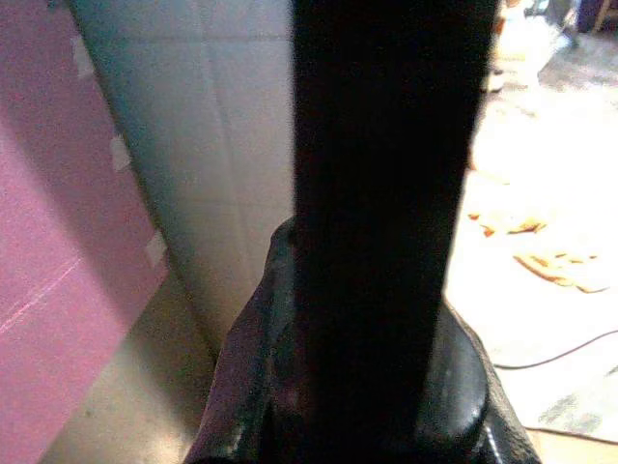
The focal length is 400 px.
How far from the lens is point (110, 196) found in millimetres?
420

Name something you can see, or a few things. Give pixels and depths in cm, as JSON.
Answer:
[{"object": "thick black handle", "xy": [386, 193], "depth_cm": 5.0}]

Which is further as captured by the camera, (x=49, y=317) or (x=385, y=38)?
(x=49, y=317)

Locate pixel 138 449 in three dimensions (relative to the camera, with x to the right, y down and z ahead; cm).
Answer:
(-24.1, 30.4, 54.7)

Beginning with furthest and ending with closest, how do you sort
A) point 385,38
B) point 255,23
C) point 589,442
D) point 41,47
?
point 589,442
point 255,23
point 41,47
point 385,38

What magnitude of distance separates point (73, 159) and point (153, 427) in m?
0.41

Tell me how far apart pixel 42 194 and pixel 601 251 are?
1.33 meters

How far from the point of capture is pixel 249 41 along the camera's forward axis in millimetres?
427

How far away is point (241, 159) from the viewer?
532mm

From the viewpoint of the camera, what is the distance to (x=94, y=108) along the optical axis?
38.8cm

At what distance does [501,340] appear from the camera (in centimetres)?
95.4

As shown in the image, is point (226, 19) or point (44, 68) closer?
point (44, 68)

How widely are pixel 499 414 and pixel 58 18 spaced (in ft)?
1.41

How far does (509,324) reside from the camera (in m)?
0.99

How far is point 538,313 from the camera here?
101.0 centimetres

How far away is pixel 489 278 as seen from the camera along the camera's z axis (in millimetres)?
1115

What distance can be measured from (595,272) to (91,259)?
122.0cm

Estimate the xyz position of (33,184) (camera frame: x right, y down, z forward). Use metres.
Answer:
(-0.227, -0.037, 0.322)
